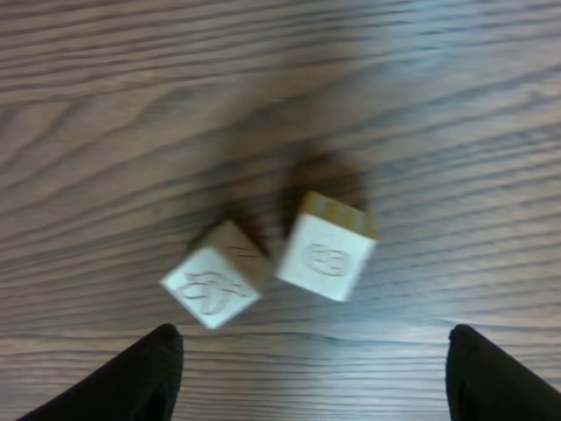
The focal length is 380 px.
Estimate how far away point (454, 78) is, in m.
0.149
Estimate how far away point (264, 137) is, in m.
0.163
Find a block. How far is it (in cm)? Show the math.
Pixel: (217, 281)
Edges: (188, 310), (254, 246)
Apparent span = √((254 − 188)² + (310 − 246)²) = 92 px
Real span ≈ 3.9 cm
Depth = focal length × real span / apparent span = 380 × 3.9 / 92 = 16.1 cm
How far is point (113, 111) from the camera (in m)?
0.166
